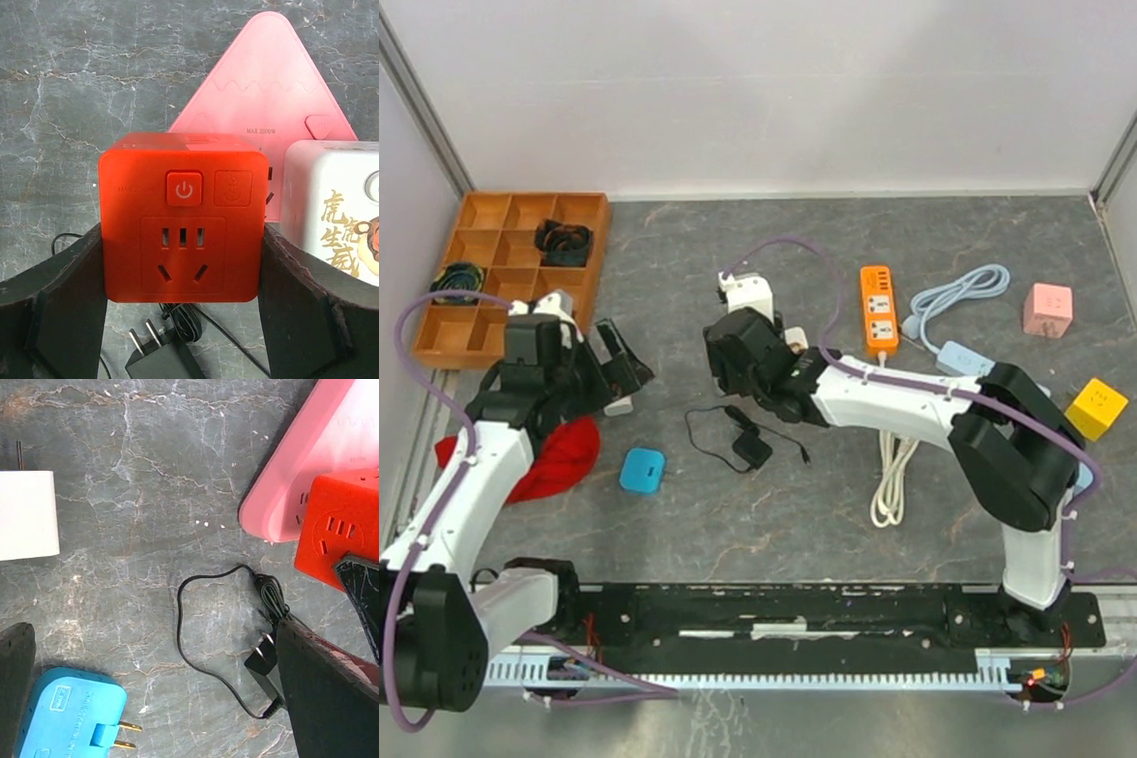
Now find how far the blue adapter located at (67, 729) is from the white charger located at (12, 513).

126 millimetres

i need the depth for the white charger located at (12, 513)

192 millimetres

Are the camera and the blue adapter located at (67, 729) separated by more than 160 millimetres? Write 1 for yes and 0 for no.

1

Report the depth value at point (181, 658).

289 millimetres

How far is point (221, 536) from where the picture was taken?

291 millimetres

